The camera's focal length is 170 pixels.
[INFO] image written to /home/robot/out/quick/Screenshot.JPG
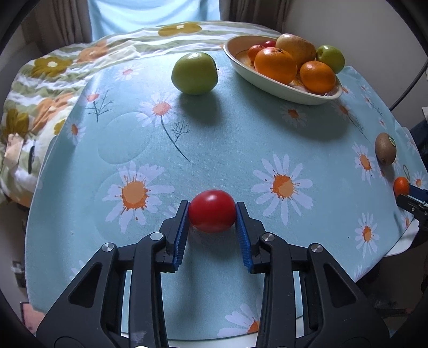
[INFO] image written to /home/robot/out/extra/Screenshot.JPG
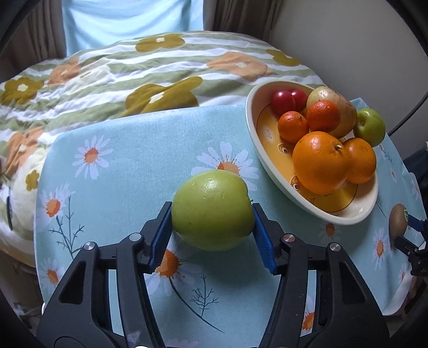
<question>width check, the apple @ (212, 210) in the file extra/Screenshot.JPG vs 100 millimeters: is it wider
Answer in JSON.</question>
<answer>{"value": false}</answer>
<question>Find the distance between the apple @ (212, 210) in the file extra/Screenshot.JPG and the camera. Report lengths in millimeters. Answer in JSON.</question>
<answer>{"value_mm": 85}</answer>
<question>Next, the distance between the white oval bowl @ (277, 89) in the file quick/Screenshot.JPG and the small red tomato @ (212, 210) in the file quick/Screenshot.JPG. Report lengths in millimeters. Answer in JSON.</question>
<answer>{"value_mm": 154}</answer>
